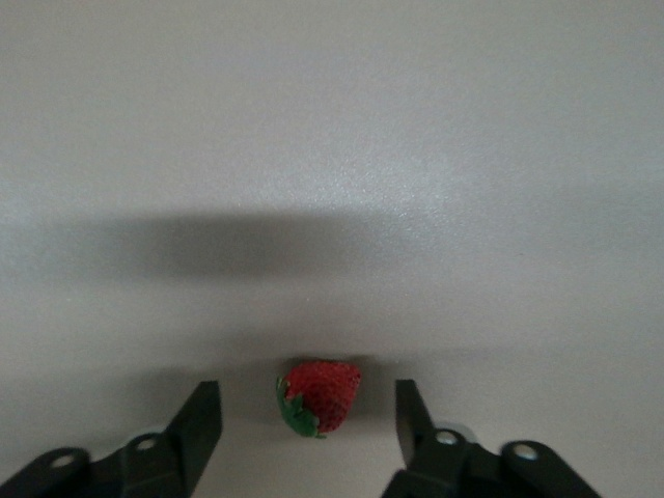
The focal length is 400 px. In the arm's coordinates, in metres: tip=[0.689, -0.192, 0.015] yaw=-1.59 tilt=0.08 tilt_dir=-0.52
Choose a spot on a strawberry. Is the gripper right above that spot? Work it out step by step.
Strawberry: pixel (316, 391)
Going straight down, the gripper lands at: (308, 396)
Gap right in the image ≈ 0.003 m
Gap up in the image ≈ 0.002 m
Image right, in the arm's axes = (cos(yaw), sin(yaw)) = (cos(-1.59), sin(-1.59)) = (-0.019, -1.000)
Image up, in the arm's axes = (-sin(yaw), cos(yaw)) = (1.000, -0.019)
Move = gap right · image right + gap up · image up = 0.003 · (-0.019, -1.000) + 0.002 · (1.000, -0.019) = (0.002, -0.003) m
Target = tip + move = (0.689, -0.192) + (0.002, -0.003) = (0.691, -0.195) m
Length of the move = √(0.002² + (-0.003)²) = 0.004 m
Lined up (within 0.02 m)? 0.004 < 0.02, so yes
